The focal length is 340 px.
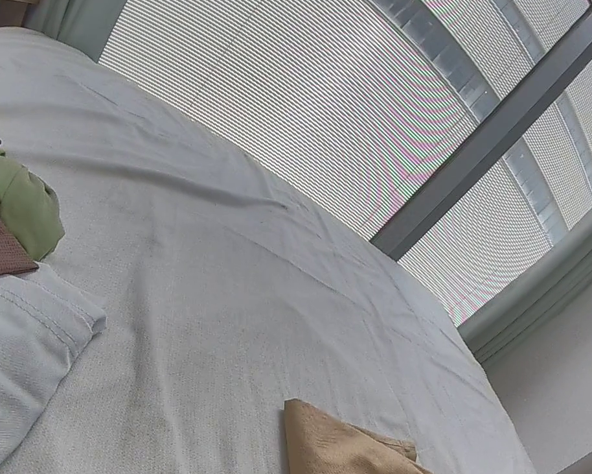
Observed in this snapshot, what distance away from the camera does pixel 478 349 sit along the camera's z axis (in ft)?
5.630

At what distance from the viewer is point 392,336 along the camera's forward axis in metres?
0.679

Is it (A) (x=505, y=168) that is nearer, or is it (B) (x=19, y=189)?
(B) (x=19, y=189)

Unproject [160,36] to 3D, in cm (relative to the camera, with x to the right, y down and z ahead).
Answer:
(-41.2, -67.5, 101.9)

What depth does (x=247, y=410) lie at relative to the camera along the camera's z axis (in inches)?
10.48

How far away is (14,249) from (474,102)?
5.281ft

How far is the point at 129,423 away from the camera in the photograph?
7.29 inches

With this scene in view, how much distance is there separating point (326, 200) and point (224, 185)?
0.783m

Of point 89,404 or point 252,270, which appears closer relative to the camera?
point 89,404

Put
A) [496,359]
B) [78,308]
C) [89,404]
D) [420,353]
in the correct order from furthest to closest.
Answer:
1. [496,359]
2. [420,353]
3. [78,308]
4. [89,404]

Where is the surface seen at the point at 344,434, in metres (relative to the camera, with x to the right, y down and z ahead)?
(0.051, 0.184, 0.283)

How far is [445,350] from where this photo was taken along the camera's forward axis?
36.57 inches

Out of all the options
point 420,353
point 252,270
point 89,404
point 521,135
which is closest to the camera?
point 89,404

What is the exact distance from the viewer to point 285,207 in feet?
2.810

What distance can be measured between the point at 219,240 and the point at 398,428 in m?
0.367

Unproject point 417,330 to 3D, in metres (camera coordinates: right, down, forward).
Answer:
(0.331, 0.236, 0.862)

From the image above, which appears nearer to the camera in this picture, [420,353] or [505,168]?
[420,353]

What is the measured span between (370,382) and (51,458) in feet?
1.365

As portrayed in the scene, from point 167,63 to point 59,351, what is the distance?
113.3cm

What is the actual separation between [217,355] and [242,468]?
112mm

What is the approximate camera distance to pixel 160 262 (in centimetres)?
35.2

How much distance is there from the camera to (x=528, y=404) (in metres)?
1.500

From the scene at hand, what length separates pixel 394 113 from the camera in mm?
1319
